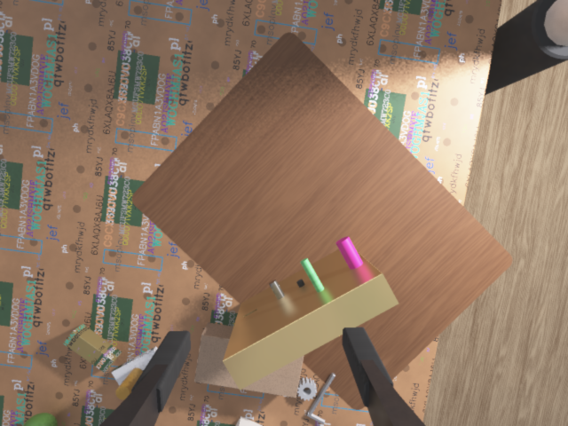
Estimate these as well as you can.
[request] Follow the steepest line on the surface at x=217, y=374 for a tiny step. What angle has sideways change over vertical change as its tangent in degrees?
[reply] 90
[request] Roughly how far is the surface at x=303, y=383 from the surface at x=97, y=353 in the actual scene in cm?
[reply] 28.2
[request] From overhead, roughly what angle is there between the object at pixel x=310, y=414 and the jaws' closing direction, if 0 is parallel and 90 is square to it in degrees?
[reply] 60
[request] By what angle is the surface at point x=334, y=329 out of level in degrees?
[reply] 0
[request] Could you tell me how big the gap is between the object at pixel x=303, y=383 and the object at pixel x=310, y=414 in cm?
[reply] 0.7
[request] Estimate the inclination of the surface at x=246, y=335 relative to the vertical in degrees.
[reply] 0
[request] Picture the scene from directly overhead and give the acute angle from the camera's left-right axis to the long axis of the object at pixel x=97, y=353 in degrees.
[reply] 38
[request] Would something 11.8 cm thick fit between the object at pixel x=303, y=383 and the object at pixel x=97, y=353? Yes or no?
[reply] yes
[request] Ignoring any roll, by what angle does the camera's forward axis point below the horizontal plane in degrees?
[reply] 85
